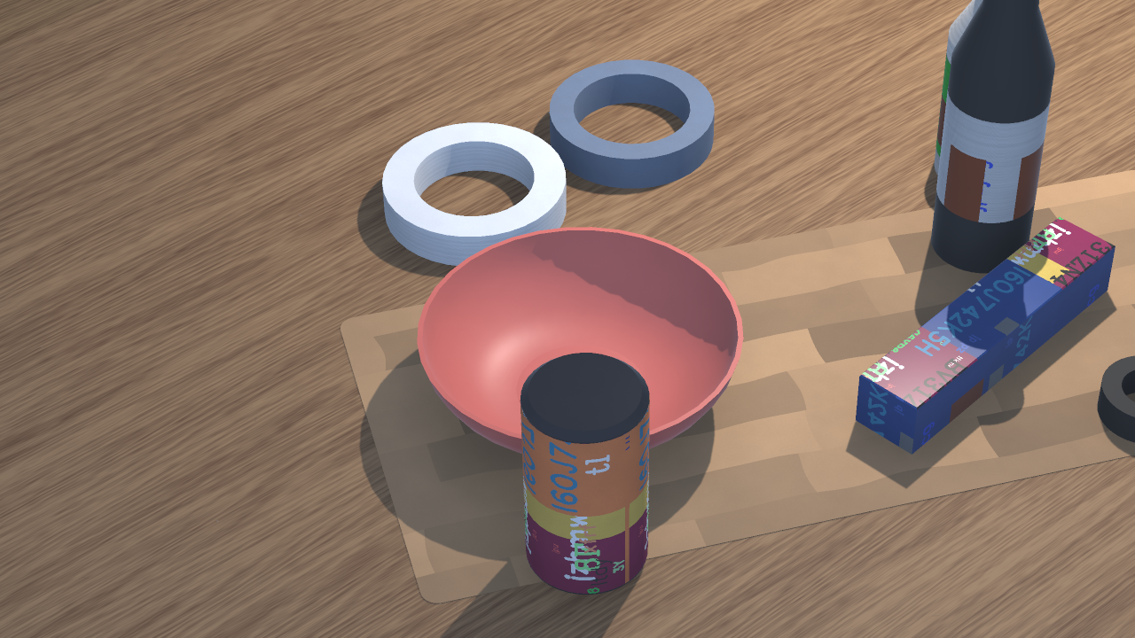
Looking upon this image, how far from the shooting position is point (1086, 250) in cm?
143.1

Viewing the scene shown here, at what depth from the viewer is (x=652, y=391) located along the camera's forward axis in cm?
139.3

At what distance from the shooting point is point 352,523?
4.346ft

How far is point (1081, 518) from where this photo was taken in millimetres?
1319

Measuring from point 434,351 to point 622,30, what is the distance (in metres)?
0.384

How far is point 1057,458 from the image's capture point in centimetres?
135.4

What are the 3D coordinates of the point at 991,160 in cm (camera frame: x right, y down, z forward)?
(25.0, -9.3, 141.5)

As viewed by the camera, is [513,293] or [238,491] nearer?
[238,491]

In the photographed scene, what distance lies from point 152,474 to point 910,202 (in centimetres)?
50.9

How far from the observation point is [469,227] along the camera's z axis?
1476 millimetres

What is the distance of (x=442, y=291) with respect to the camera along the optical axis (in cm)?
139.8

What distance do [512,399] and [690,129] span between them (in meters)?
0.255

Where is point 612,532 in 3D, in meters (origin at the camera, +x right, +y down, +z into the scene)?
(0.023, 0.111, 1.249)

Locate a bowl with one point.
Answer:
[575, 311]

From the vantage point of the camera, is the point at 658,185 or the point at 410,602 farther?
the point at 658,185

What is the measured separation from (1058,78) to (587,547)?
56.5 cm

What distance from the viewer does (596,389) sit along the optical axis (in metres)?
1.224

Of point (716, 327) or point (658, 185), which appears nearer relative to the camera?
point (716, 327)
